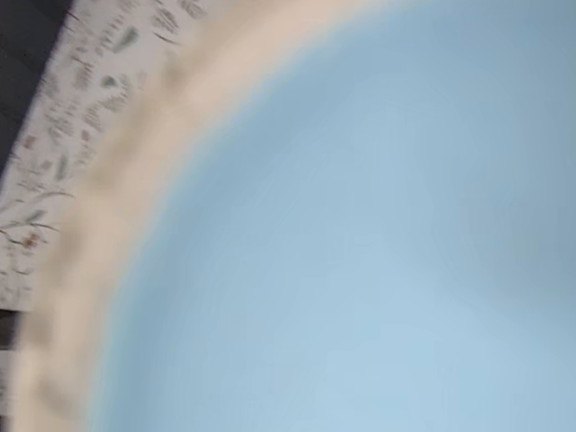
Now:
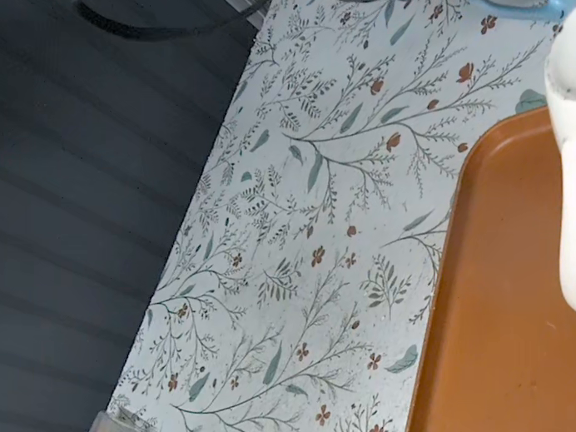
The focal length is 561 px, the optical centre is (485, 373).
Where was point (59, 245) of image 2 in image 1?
out of view
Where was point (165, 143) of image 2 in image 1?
out of view
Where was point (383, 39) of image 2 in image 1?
out of view
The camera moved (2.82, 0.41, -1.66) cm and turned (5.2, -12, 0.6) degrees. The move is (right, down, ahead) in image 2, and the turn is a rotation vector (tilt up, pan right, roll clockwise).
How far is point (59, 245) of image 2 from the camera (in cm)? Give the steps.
In image 1: out of view, so can't triangulate
Depth: about 62.5 cm
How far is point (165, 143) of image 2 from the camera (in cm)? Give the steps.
In image 1: out of view, so can't triangulate
Depth: about 69.4 cm
